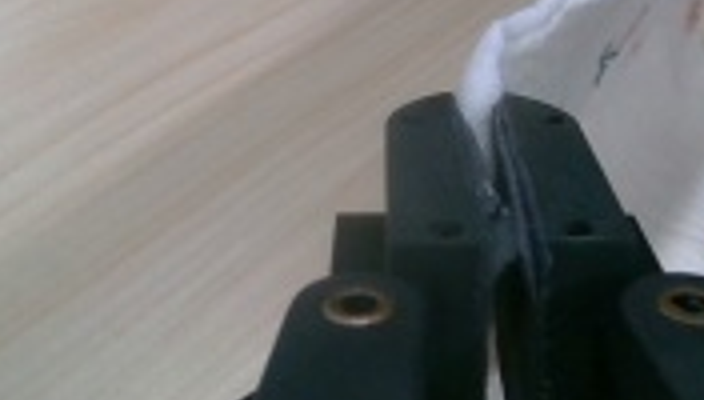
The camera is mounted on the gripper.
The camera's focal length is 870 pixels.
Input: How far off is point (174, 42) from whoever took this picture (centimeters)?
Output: 33.7 centimeters
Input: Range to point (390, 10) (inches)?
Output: 14.6 inches
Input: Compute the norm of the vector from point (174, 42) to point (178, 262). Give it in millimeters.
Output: 102 millimeters
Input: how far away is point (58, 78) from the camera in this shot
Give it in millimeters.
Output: 315 millimeters
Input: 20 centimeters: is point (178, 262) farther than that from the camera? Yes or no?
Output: yes
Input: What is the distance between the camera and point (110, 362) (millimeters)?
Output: 253 millimeters
